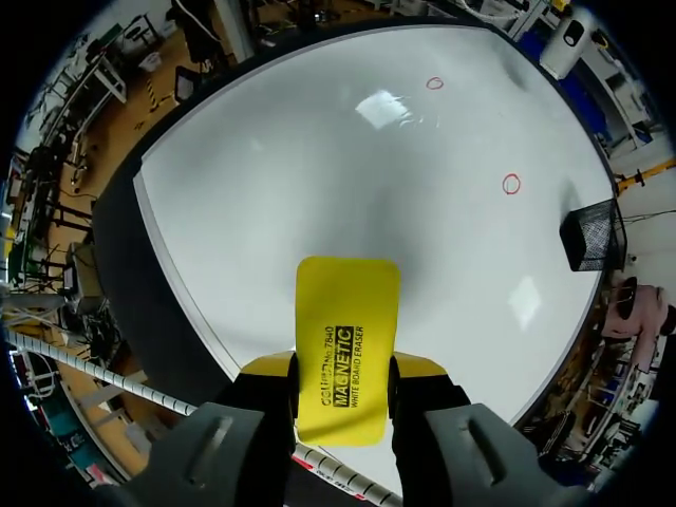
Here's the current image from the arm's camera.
Prompt: Distance of pixel column 471, row 173 from the lens? A rough figure will do. Reply in plain English.
Response: Maybe 19 cm.

Prompt: Tell me the distance from the viewpoint to pixel column 452, row 363. A rough figure will do. Reply in plain English.
Response: The camera is 18 cm from pixel column 452, row 363.

Prompt: what depth is pixel column 449, row 257 at
A rough figure will do. Reply in plain English.
Response: The depth is 18 cm.

Prompt: I'm wondering how far pixel column 274, row 208 is from pixel column 449, row 257. A rough figure will do. Reply in plain English.
Response: Around 16 cm.

Prompt: Estimate the true distance between pixel column 447, row 279 and pixel column 337, row 125. A rough figure will do. Reply in plain English.
Response: Estimated: 18 cm.

Prompt: please estimate depth for pixel column 337, row 125
A rough figure will do. Reply in plain English.
Response: 19 cm from the camera.

